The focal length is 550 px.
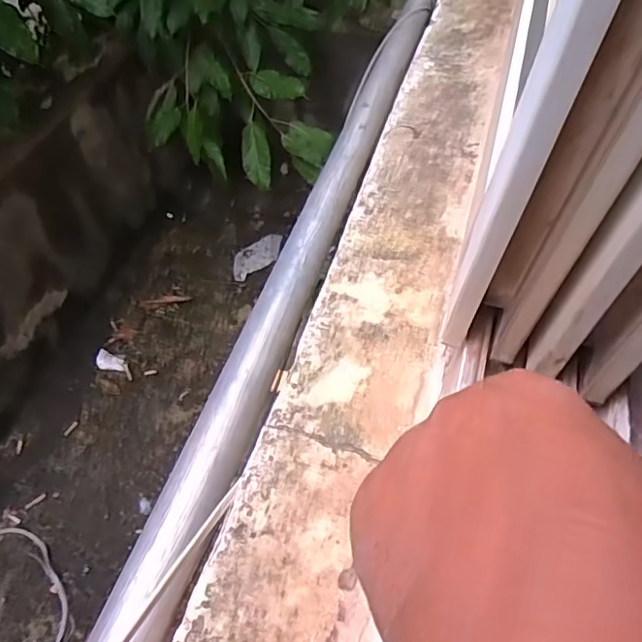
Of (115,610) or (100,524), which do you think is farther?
(100,524)

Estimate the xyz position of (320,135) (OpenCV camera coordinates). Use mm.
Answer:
(-1, -472, 1391)

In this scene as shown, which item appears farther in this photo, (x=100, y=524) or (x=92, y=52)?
(x=92, y=52)

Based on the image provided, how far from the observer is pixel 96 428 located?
52.23 inches

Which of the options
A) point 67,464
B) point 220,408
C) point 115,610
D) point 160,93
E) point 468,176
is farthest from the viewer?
point 160,93

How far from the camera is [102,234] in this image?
1.585m

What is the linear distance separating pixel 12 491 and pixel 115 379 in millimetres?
337

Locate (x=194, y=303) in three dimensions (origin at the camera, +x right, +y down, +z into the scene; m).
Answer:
(-0.368, -0.052, 1.593)

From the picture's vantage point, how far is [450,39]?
59.2 cm

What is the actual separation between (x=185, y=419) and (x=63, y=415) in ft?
0.960

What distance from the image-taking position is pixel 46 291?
4.491ft

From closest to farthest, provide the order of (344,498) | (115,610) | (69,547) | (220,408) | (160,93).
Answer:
(344,498), (115,610), (220,408), (69,547), (160,93)

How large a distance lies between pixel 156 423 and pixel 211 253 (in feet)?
1.959

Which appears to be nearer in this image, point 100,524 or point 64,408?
point 100,524

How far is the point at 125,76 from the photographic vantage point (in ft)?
4.913

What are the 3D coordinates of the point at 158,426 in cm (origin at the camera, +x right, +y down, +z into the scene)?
(-39.9, 25.8, 134.4)

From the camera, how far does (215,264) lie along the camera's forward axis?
169.2 cm

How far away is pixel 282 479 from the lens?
291 mm

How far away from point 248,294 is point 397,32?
0.811 metres

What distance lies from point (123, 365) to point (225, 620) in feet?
4.200

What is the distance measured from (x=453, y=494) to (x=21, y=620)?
1.249 metres

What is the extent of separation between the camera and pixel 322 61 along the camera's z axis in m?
1.759

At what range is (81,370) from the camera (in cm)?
142.5
